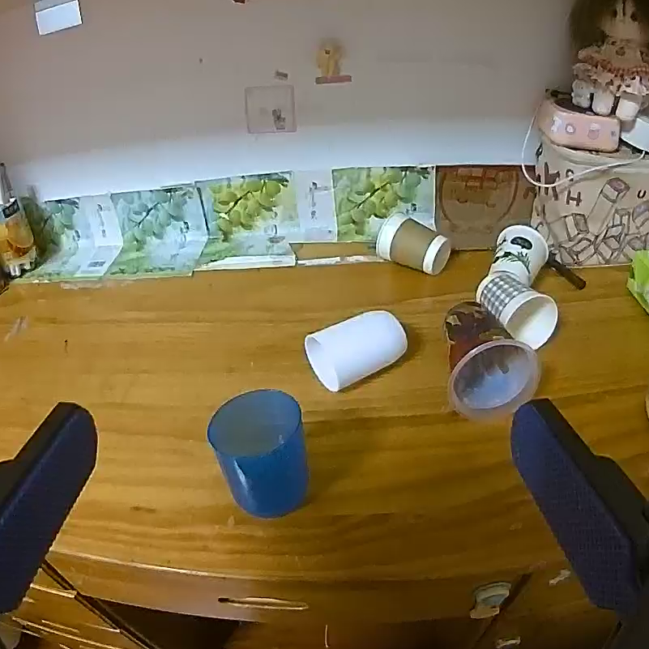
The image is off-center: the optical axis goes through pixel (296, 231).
Estimate the camera-relative 3D coordinates of the doll. Units: cm. Axes: x right, y down, z forward. Answer: (41.5, -26.1, 52.4)
